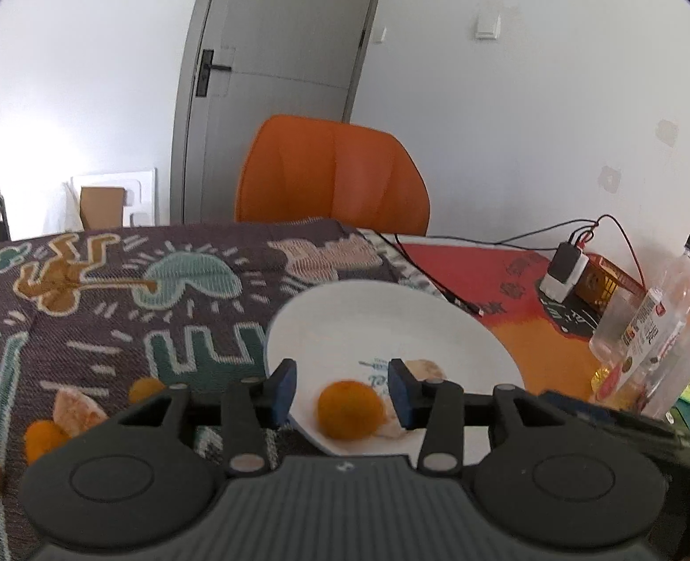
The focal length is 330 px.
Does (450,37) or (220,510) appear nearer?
(220,510)

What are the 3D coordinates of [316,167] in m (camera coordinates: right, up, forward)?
(-0.067, 0.264, 0.734)

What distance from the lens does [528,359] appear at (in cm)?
34.3

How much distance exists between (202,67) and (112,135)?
528 millimetres

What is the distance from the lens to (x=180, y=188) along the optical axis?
144.4 centimetres

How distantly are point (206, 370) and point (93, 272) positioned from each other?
0.200 meters

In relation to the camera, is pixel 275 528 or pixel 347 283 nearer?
pixel 275 528

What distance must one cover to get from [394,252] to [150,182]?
54.82 inches

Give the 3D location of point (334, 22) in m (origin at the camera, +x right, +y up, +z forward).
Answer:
(-0.052, 1.305, 1.286)

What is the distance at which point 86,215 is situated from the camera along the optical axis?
1.201 m

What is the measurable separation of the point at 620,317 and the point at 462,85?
929 millimetres

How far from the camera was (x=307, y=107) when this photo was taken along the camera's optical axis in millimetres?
1510

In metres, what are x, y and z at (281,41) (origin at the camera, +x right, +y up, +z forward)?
(-0.303, 1.151, 1.256)

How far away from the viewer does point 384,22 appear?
125.6 centimetres

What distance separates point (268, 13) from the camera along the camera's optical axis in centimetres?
114.1

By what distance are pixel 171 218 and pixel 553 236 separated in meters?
1.636

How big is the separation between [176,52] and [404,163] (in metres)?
1.211

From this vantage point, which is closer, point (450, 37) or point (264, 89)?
point (450, 37)

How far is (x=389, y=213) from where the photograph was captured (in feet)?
2.640

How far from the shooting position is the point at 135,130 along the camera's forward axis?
1.195 meters

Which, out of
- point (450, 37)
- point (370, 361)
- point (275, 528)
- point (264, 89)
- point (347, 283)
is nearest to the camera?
point (275, 528)

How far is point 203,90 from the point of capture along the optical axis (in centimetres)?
124.1

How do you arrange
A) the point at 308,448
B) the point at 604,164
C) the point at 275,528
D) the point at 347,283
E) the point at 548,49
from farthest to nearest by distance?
the point at 548,49 > the point at 604,164 > the point at 347,283 > the point at 308,448 > the point at 275,528
